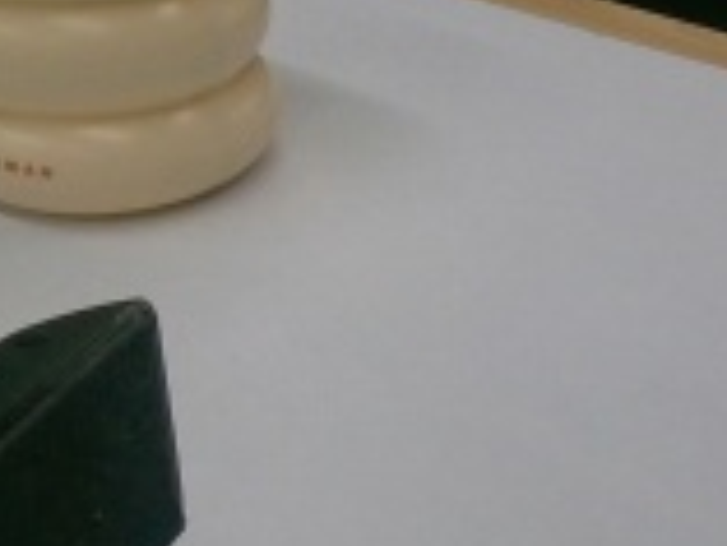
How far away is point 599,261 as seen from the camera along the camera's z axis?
0.293 metres

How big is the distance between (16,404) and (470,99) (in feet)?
1.076

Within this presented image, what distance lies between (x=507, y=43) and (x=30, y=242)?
21.8 cm

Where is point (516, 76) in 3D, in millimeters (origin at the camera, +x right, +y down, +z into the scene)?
(62, -79, 404)

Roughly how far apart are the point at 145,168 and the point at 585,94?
17.4cm

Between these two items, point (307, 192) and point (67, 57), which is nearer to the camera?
point (67, 57)

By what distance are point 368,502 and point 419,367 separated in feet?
0.153

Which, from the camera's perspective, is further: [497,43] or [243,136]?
[497,43]

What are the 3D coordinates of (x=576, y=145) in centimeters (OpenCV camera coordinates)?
(7.7, -4.6, 35.5)

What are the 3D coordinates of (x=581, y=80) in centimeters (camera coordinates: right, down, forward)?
(8.8, -7.8, 40.1)

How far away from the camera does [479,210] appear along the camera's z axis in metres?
0.318

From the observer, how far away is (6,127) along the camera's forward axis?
0.301 m

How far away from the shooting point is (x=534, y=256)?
0.296 meters

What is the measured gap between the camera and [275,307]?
0.917 feet

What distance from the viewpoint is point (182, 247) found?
0.305 metres

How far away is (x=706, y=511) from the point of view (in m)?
0.210

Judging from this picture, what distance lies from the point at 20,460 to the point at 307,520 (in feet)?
0.489

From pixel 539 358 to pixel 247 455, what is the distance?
77 millimetres

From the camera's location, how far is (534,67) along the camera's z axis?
0.412 m

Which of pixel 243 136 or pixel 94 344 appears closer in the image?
pixel 94 344

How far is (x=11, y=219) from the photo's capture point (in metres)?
0.320

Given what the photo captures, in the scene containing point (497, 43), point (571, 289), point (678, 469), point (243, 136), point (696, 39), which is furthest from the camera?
point (696, 39)

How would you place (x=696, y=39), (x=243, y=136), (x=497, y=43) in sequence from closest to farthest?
(x=243, y=136), (x=497, y=43), (x=696, y=39)
